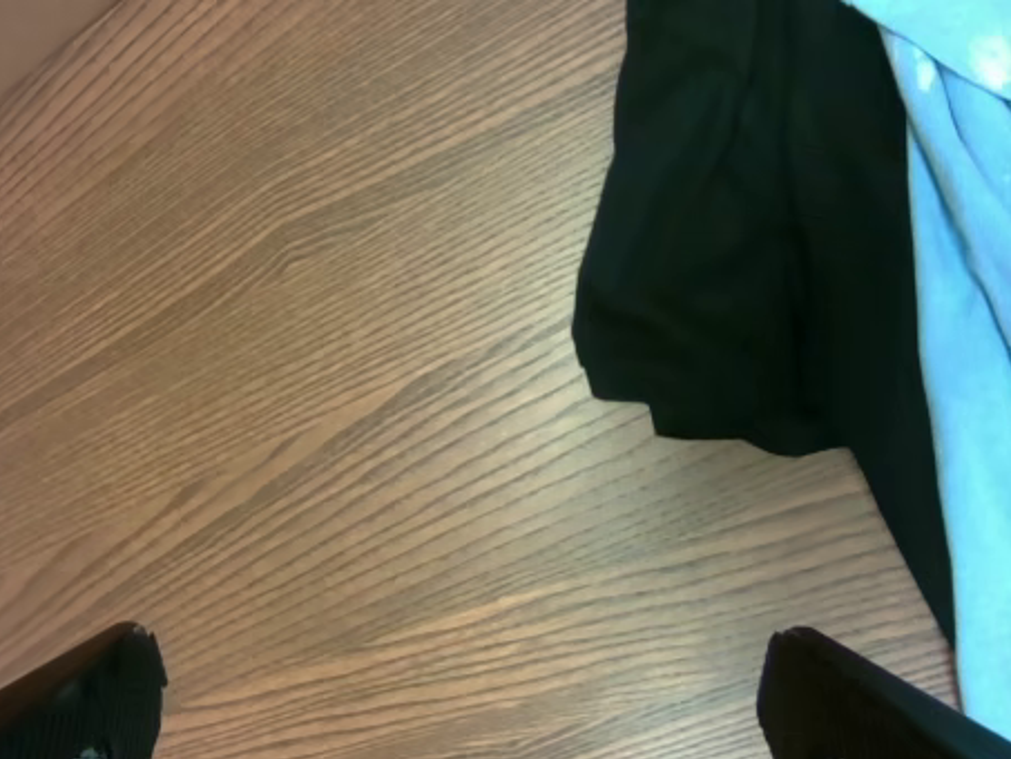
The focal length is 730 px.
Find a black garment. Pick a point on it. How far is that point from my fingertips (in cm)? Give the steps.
Where the fingertips would meet: at (458, 664), depth ≈ 9.5 cm
Black garment: at (746, 304), depth ≈ 29.7 cm
Forward = object depth - fingertip depth = 29.7 - 9.5 = 20.2 cm
Right of the fingertips ≈ 11.8 cm
Down from the fingertips ≈ -7.3 cm
Straight-line distance = √(forward² + right² + down²) = √(20.2² + 11.8² + (-7.3)²) = 24.5 cm
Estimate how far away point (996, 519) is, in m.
0.282
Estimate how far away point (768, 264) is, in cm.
29.2
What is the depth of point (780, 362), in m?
0.294
